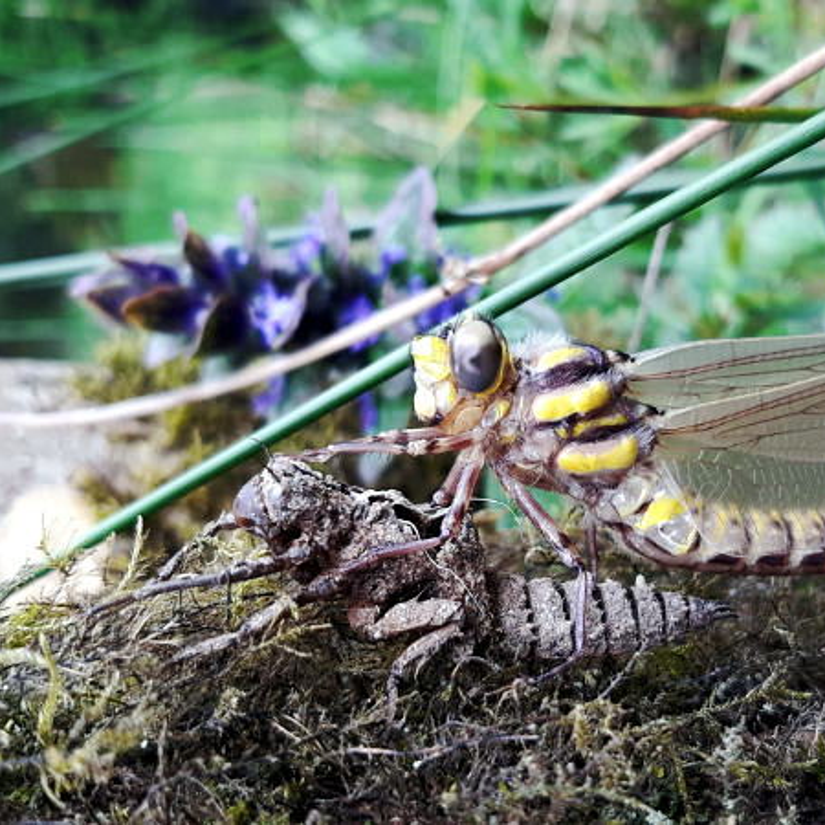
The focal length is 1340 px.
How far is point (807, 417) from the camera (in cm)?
10.9
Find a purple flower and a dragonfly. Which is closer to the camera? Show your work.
Purple flower: at (275, 283), depth ≈ 13.5 cm
Dragonfly: at (736, 433), depth ≈ 10.8 cm
Depths: 10.8 < 13.5
Closer: dragonfly
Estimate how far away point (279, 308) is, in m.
0.132
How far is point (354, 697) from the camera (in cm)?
9.1
